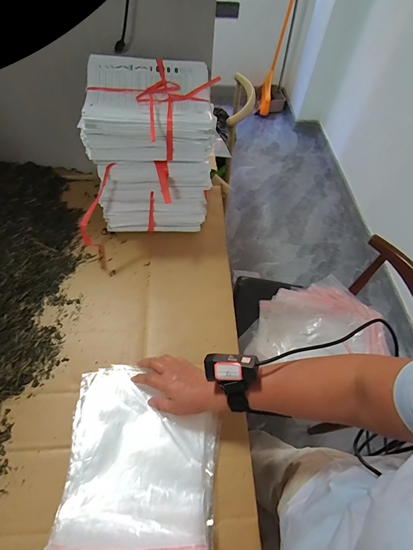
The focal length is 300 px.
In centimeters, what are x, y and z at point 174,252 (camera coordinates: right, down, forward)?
(-7.3, -5.0, 67.3)

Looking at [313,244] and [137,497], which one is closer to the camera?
[137,497]

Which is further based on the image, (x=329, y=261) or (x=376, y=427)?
(x=329, y=261)

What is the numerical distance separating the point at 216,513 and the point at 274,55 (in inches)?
101.66

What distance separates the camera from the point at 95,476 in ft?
1.386

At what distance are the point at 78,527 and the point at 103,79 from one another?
2.194 ft

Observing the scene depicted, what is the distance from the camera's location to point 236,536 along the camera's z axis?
1.357ft

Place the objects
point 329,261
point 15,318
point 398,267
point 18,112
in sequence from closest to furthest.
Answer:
point 15,318, point 18,112, point 398,267, point 329,261

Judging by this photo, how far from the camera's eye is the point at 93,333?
1.852 feet

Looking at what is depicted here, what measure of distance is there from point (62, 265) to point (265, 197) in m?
1.494

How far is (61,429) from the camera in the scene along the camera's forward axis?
483 millimetres

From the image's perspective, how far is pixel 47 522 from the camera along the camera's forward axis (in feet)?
1.347

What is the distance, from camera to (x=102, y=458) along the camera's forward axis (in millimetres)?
433

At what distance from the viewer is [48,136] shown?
71.4 cm

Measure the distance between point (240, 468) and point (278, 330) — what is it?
513 millimetres

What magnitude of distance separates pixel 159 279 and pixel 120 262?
0.311 feet

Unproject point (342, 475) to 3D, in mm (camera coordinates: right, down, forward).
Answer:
(175, 258, 383)

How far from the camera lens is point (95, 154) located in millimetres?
524

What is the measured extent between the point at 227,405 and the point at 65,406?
0.282m

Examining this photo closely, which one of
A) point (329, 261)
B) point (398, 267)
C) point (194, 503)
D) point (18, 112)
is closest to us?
point (194, 503)

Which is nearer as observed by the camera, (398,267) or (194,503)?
(194,503)

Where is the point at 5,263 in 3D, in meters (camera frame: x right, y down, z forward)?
(-0.388, -0.021, 0.577)

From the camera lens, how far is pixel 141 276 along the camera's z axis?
25.22 inches
